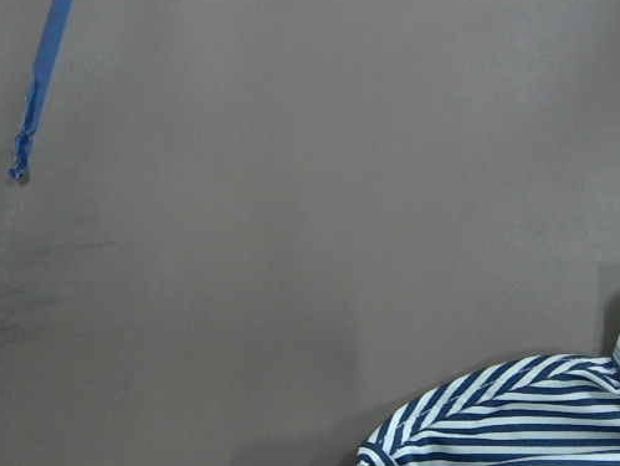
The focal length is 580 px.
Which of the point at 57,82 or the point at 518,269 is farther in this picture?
the point at 57,82

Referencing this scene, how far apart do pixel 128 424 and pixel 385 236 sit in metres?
0.134

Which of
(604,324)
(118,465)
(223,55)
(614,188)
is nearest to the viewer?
(118,465)

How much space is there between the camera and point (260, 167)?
27.3 cm

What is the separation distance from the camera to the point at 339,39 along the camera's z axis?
0.978 feet

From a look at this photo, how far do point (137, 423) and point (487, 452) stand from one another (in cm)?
14.1

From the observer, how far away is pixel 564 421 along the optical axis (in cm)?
23.3

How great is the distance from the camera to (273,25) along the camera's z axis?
0.984 ft

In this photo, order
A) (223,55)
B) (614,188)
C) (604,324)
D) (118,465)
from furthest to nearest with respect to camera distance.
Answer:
(223,55) → (614,188) → (604,324) → (118,465)

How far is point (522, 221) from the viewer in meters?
0.265

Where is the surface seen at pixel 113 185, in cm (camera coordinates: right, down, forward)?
(-9.0, -2.2, 26.9)

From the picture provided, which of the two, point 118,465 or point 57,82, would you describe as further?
point 57,82

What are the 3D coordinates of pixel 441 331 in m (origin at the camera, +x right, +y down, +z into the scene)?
(0.057, 0.043, 0.249)

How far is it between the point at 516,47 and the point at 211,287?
0.198 meters

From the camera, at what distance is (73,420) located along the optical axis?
0.770 ft

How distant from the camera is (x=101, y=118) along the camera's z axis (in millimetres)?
280

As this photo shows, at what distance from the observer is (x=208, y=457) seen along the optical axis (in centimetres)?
23.1

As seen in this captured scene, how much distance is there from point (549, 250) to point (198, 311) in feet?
0.526

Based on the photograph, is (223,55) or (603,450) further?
(223,55)

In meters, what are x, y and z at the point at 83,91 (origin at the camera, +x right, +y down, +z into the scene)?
(-0.109, -0.069, 0.285)

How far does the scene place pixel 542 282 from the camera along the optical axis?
25.6 centimetres

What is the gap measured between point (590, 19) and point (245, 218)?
21.4 cm

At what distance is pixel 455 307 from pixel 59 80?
0.218m
